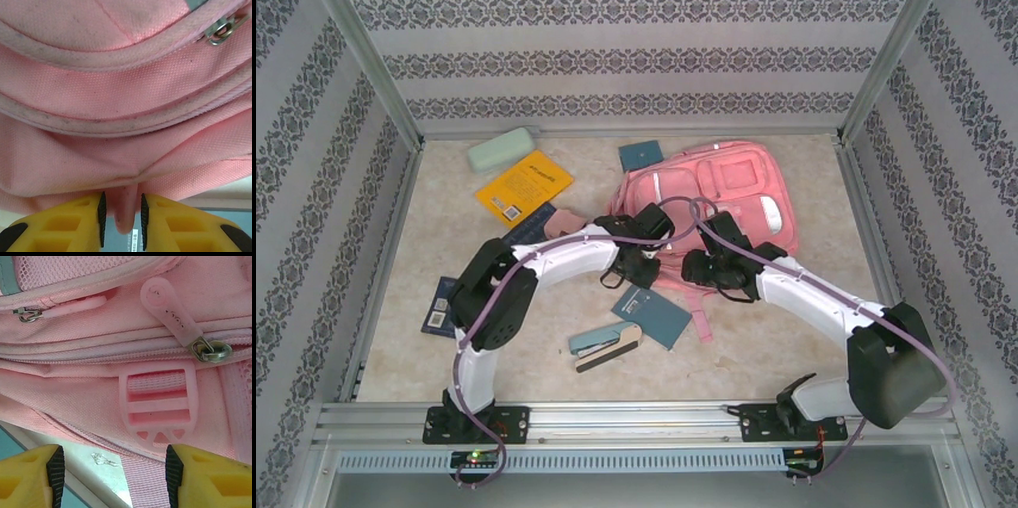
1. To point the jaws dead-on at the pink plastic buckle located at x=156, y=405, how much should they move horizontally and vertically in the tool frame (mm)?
18 mm right and 0 mm up.
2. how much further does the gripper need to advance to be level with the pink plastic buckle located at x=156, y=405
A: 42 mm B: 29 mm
B
